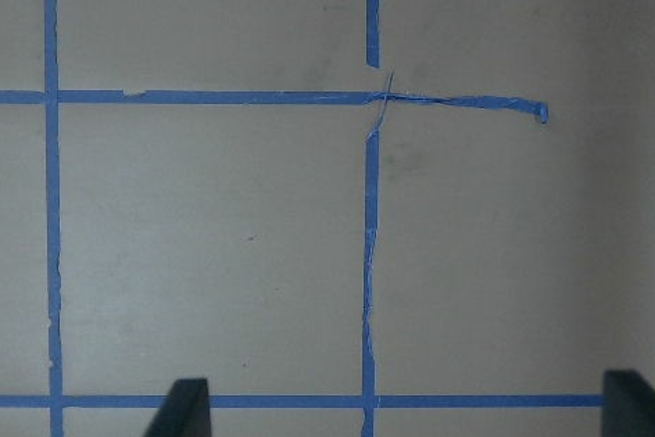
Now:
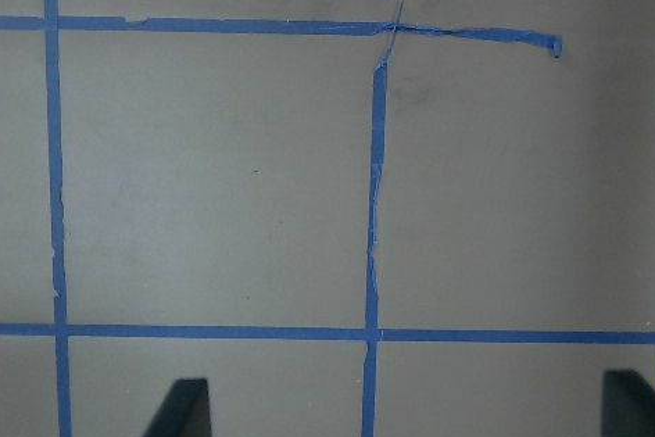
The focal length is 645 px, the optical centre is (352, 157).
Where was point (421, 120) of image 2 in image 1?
[413, 185]
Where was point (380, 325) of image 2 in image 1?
[377, 392]
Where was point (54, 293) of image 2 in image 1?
[50, 363]
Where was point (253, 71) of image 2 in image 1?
[248, 140]
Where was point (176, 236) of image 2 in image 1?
[173, 304]
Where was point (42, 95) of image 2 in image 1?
[41, 166]
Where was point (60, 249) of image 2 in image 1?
[56, 319]
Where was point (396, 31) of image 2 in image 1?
[387, 100]
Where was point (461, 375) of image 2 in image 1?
out of view
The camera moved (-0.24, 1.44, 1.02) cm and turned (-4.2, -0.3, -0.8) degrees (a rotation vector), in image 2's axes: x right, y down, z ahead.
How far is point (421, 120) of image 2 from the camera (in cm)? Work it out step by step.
In image 1: (413, 185)
Lens distortion: small
Corrected for the turn = (413, 185) rotated by (4.2, 0.3, 0.8) degrees = (416, 139)
Shift in y = 139 - 120 = 19 px
Pixels from centre = 139 - 157 = -18 px
Depth = (focal length × move down - pixels from centre × move ahead) / shift = (645 × 1.44 - (-18) × 1.02) / 19 = (928.8 - (-18.36)) / 19 = 947.16 / 19 = 49.9 cm
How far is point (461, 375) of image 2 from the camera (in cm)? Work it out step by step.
In image 1: out of view, so can't triangulate
Estimated depth ≈ 52.0 cm
